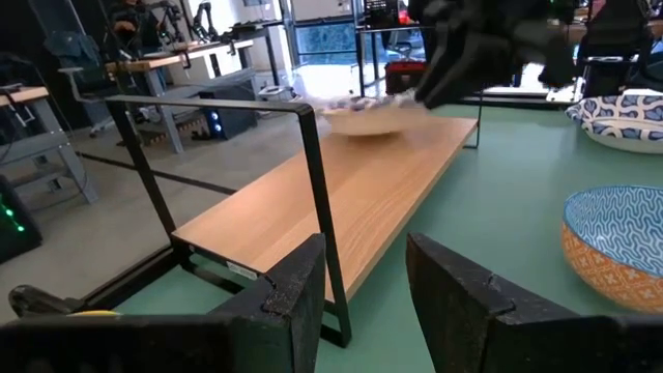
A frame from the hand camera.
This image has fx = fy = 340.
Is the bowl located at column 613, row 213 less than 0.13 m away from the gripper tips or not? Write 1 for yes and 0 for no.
0
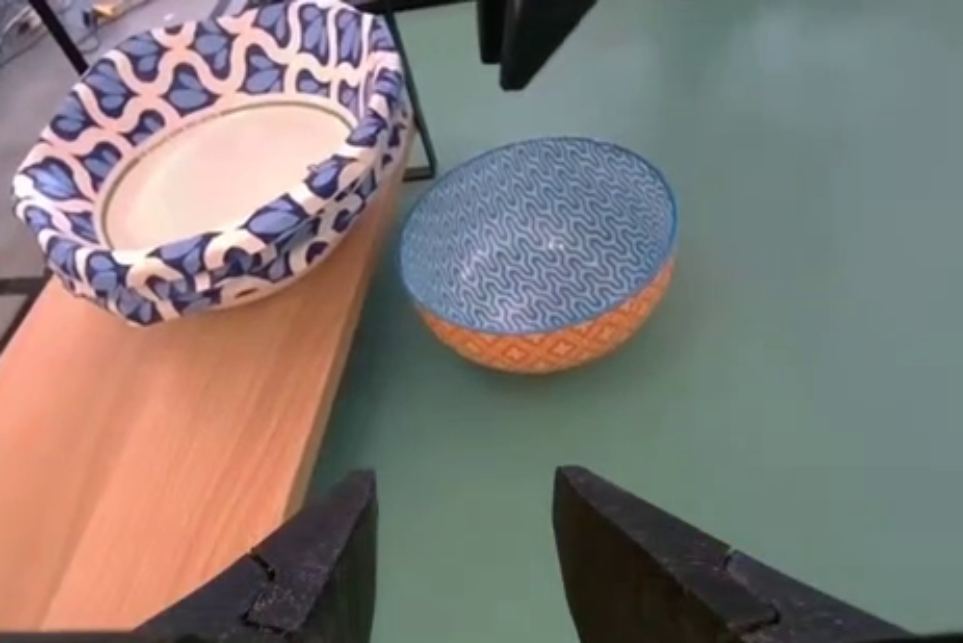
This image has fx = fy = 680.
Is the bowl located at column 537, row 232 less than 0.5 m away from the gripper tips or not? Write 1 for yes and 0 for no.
1
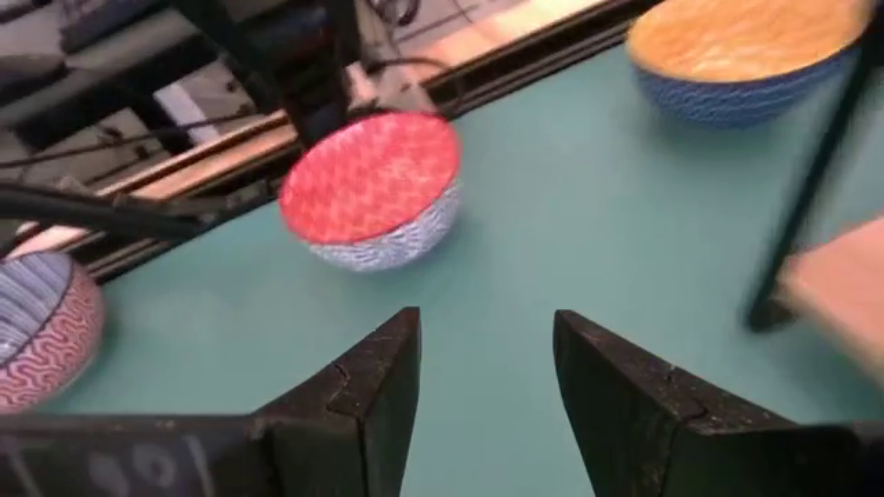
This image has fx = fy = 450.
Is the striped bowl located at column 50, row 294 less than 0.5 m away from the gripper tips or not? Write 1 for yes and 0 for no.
1
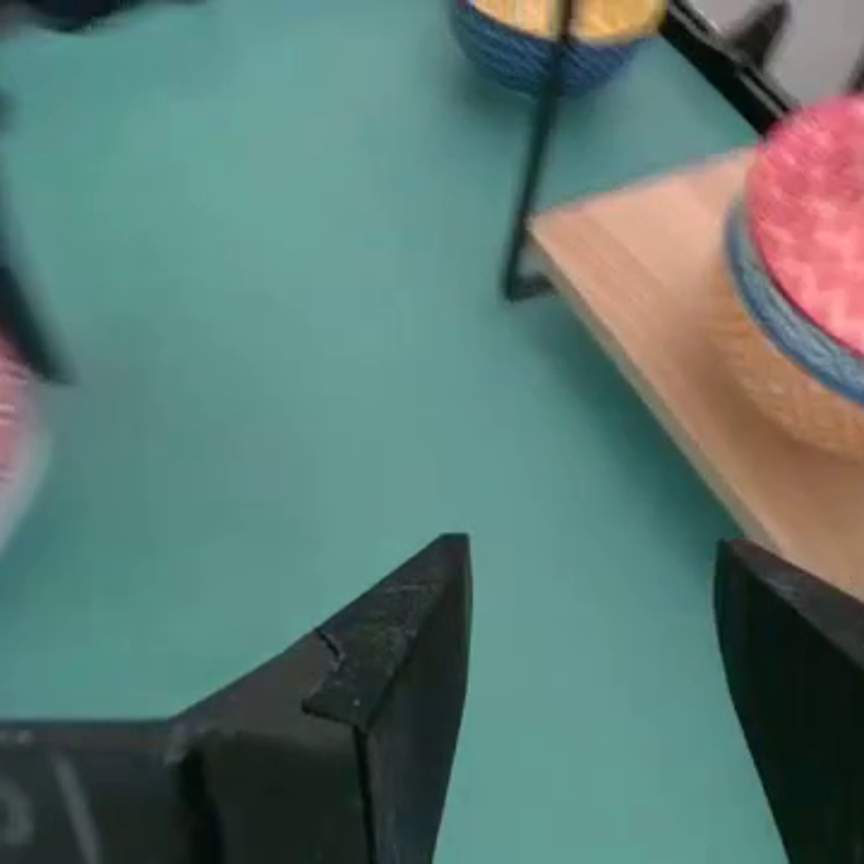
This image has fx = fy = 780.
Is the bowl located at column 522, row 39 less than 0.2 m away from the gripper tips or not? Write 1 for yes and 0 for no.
0
